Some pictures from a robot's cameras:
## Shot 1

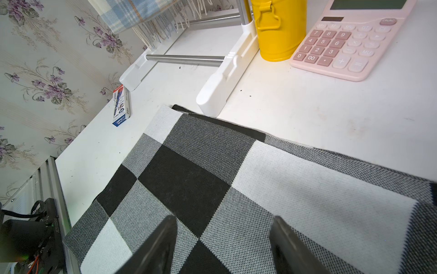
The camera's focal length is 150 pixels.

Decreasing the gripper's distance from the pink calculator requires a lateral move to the right.
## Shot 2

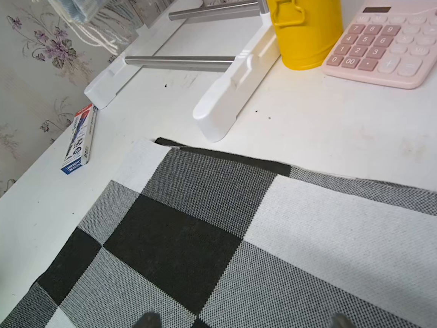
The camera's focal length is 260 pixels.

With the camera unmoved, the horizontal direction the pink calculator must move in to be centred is left.
